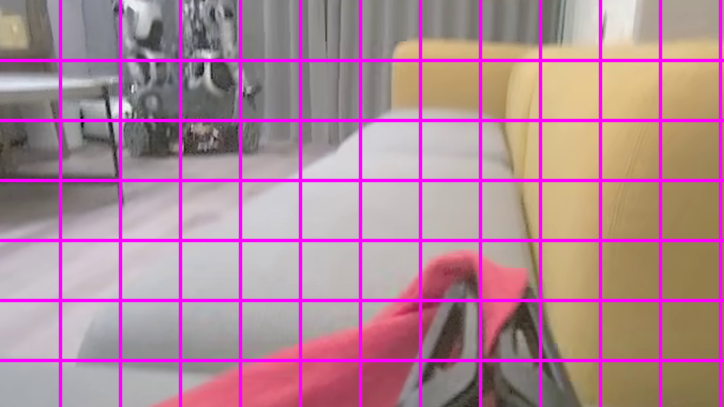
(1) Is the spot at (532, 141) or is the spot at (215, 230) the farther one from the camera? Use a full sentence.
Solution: Seen from the camera, of the spot at (532, 141) and the spot at (215, 230) the further one is the spot at (532, 141).
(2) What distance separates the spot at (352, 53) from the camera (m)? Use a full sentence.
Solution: The spot at (352, 53) is at a depth of 3.82 m.
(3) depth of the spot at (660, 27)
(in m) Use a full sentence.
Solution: The photo places the spot at (660, 27) at a depth of 1.44 m.
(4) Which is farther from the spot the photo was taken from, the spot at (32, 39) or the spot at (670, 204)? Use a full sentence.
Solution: Comparing how far the spot at (32, 39) and the spot at (670, 204) are from the camera, the farther is the spot at (32, 39).
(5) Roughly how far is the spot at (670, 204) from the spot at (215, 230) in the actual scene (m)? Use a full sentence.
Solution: Measured point to point, the spot at (670, 204) and the spot at (215, 230) are 0.73 m apart.
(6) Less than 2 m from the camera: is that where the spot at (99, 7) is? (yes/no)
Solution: no
